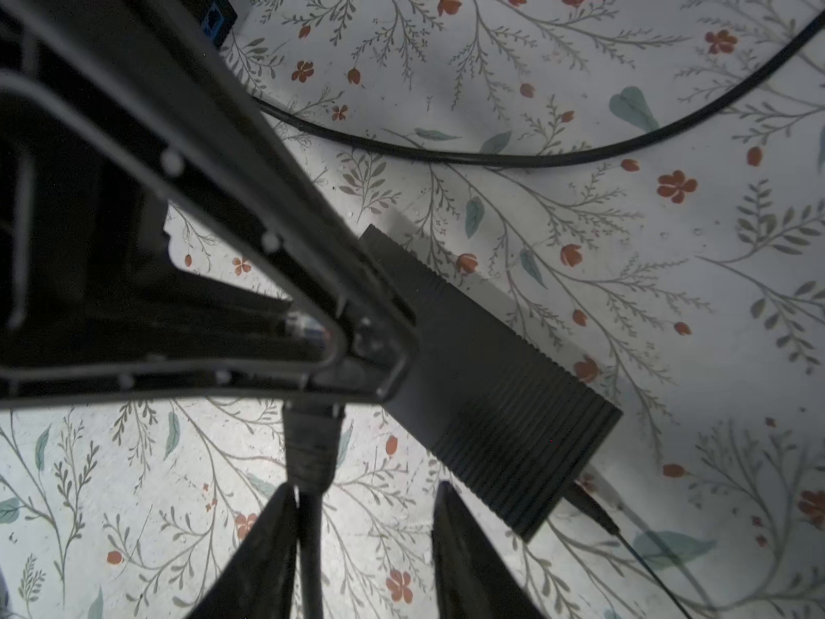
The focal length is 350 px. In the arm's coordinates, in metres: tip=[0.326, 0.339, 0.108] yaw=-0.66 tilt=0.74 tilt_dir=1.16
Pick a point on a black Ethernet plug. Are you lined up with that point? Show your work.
Black Ethernet plug: at (314, 444)
Going straight down, the gripper lands at: (401, 447)
Error right in the picture ≈ -0.006 m
Error up in the picture ≈ 0.016 m
Picture right, in the arm's axes = (cos(yaw), sin(yaw)) = (cos(-0.66), sin(-0.66)) = (0.790, -0.613)
Picture up, in the arm's axes = (-sin(yaw), cos(yaw)) = (0.613, 0.790)
Move = error right × picture right + error up × picture up = -0.006 × (0.790, -0.613) + 0.016 × (0.613, 0.790) = (0.005, 0.016) m
Goal = tip + move = (0.326, 0.339) + (0.005, 0.016) = (0.331, 0.355) m
Length of the move = √(0.005² + 0.016²) = 0.017 m
Lined up (within 0.02 m)? 0.017 < 0.02, so yes
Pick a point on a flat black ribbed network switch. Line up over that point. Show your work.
Flat black ribbed network switch: at (494, 386)
Going straight down, the gripper lands at: (401, 447)
Error right in the picture ≈ 0.046 m
Error up in the picture ≈ 0.029 m
Picture right, in the arm's axes = (cos(yaw), sin(yaw)) = (cos(-0.66), sin(-0.66)) = (0.790, -0.613)
Picture up, in the arm's axes = (-sin(yaw), cos(yaw)) = (0.613, 0.790)
Move = error right × picture right + error up × picture up = 0.046 × (0.790, -0.613) + 0.029 × (0.613, 0.790) = (0.054, -0.005) m
Goal = tip + move = (0.326, 0.339) + (0.054, -0.005) = (0.380, 0.334) m
Length of the move = √(0.054² + (-0.005)²) = 0.054 m
Lined up before moving (within 0.02 m)? 0.054 ≥ 0.02, so no
